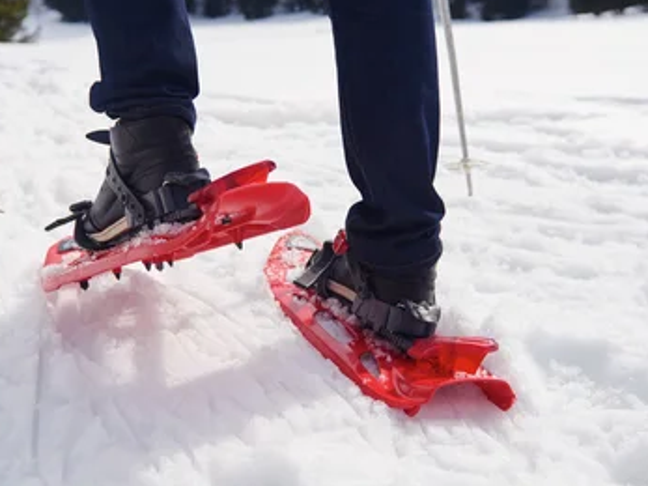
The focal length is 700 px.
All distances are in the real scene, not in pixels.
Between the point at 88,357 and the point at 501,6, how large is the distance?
39.3 metres

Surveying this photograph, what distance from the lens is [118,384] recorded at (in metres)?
1.20

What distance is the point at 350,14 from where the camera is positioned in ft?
3.77

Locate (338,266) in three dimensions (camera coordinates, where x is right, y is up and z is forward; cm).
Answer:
(3, -5, 140)

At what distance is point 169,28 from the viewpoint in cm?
131

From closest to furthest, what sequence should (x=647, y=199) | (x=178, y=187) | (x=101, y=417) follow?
(x=101, y=417)
(x=178, y=187)
(x=647, y=199)

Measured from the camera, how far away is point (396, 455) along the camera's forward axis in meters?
1.07

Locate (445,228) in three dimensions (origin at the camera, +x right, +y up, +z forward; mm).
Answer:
(340, 40, 1996)

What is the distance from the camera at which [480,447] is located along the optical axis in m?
1.10

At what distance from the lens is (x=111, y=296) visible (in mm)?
1503

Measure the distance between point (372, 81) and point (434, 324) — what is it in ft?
1.45

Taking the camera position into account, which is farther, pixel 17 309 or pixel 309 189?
pixel 309 189

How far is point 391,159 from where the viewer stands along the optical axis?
1172 millimetres

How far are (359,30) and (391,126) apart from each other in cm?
17

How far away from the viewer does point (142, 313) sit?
57.0 inches

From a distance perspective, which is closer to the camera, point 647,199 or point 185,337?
point 185,337

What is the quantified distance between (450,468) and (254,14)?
41323mm

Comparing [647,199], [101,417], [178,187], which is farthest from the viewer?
[647,199]

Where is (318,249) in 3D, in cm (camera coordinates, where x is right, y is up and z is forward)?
(-1, -1, 161)

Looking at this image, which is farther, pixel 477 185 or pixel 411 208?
pixel 477 185

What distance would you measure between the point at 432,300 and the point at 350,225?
0.20 m

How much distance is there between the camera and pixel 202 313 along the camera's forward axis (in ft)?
4.83

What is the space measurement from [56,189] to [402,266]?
1372 millimetres
